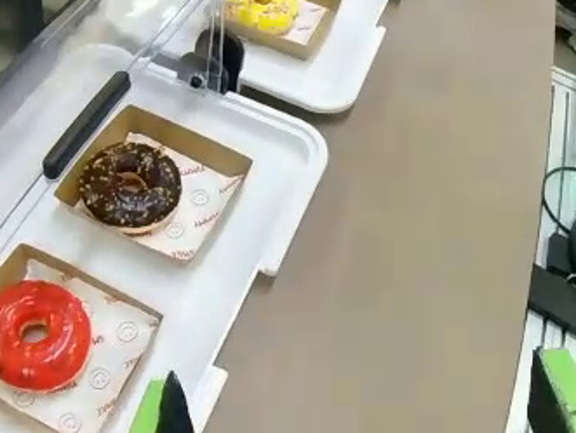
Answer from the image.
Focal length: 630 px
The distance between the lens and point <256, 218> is 59 cm.
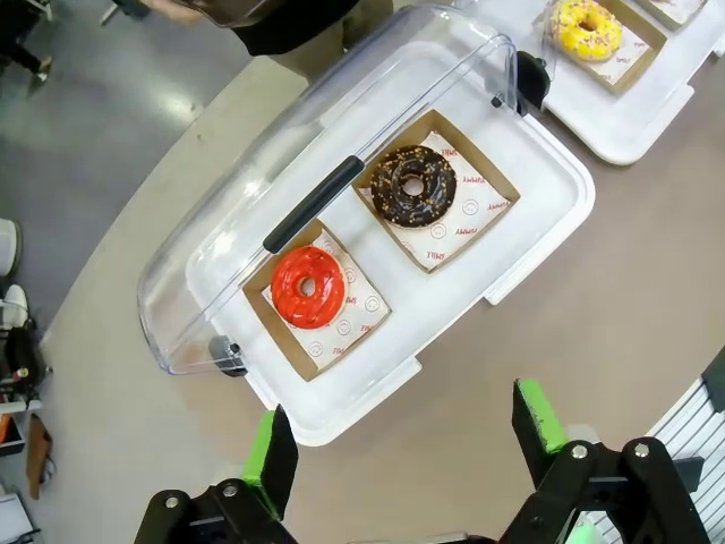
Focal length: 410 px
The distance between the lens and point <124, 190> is 180 cm.
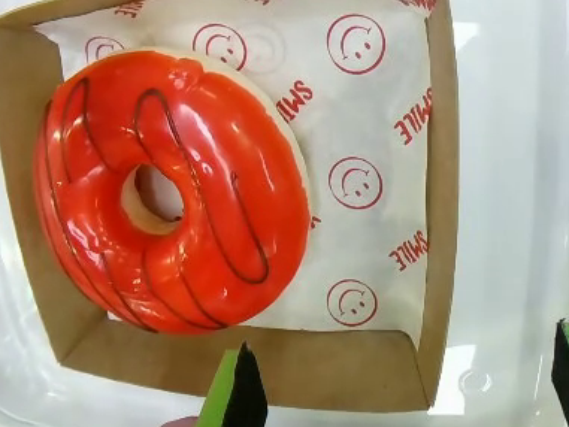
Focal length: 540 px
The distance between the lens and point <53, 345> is 19 cm.
